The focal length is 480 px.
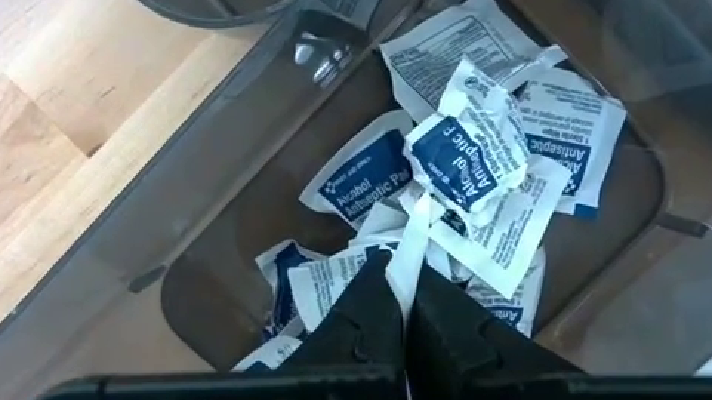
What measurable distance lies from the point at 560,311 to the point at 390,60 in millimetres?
117

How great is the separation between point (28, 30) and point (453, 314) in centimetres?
18.5

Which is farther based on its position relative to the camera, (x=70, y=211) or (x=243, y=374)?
(x=70, y=211)

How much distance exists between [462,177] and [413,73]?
41 millimetres

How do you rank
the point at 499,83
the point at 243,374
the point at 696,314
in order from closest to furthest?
the point at 243,374
the point at 499,83
the point at 696,314

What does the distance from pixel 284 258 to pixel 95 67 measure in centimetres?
9.9

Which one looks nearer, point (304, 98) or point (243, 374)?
point (243, 374)

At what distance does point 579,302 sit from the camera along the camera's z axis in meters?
0.188

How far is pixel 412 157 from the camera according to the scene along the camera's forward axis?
0.148 meters

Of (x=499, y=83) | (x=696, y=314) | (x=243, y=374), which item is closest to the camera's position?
(x=243, y=374)

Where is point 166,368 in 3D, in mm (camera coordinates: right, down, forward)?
(-70, 62, 179)

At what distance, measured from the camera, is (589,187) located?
17.7cm

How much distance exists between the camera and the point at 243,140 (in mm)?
174

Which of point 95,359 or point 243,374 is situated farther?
point 95,359

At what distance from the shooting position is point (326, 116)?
0.178 metres

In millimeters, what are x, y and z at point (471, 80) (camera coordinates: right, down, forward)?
(35, -37, 146)

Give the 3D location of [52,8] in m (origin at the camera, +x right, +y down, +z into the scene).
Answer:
(-0.111, -0.070, 0.173)

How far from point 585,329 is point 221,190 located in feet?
0.495

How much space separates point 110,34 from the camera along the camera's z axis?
0.174 m

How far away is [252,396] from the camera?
3.6cm

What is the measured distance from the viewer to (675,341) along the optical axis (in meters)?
0.190

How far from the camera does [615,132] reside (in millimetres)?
175

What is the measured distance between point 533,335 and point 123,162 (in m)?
0.170
